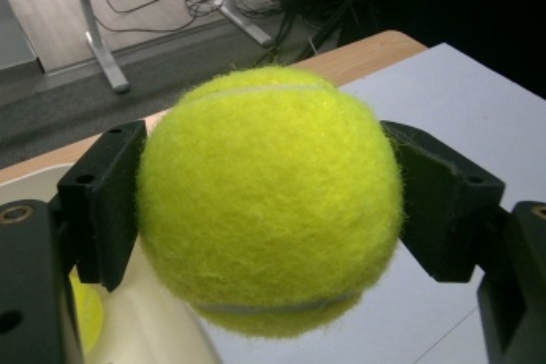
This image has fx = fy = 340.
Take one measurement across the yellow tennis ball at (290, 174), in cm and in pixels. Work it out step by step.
Real size ≈ 6.7 cm
Endpoints: (186, 301), (354, 97)
Size in pixels = sqrt((354 - 186)^2 + (301 - 97)^2) = 264 px
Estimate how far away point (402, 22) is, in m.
1.43
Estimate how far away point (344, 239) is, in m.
0.08
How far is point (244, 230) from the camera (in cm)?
7.5
